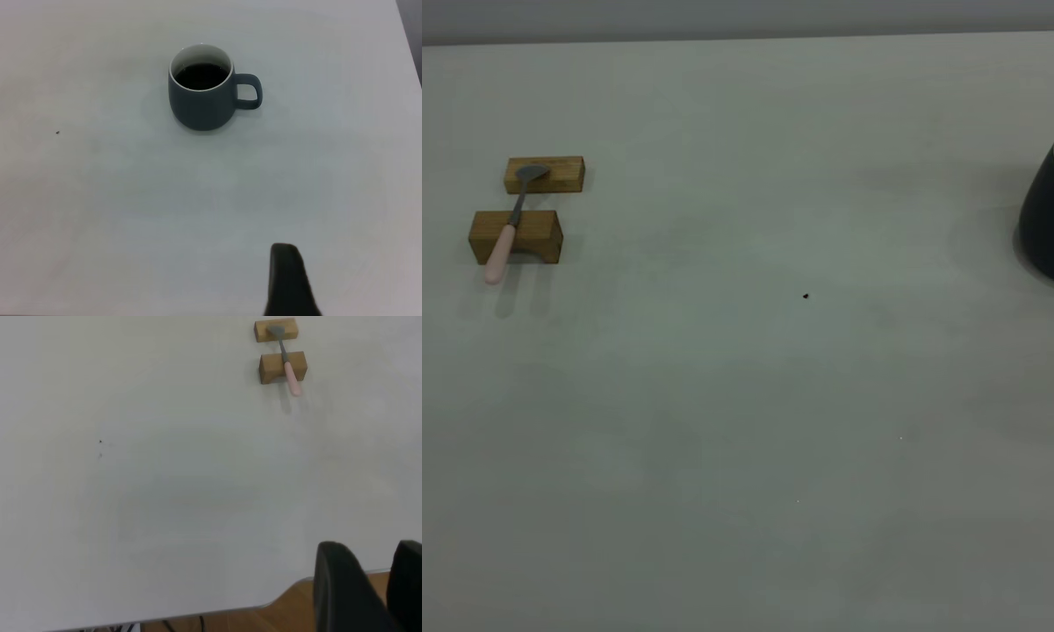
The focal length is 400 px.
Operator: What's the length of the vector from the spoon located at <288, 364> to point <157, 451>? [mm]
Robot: Around 217 mm.
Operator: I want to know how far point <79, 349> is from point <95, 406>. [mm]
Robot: Around 111 mm.
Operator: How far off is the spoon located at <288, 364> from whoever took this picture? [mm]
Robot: Around 559 mm.
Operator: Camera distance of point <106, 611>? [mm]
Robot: Around 443 mm.
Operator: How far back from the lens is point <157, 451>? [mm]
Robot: Around 534 mm.
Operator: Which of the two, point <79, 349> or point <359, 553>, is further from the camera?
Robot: Point <79, 349>.
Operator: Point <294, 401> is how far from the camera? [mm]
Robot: Around 571 mm.
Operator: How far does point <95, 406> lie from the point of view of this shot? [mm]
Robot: Around 566 mm.
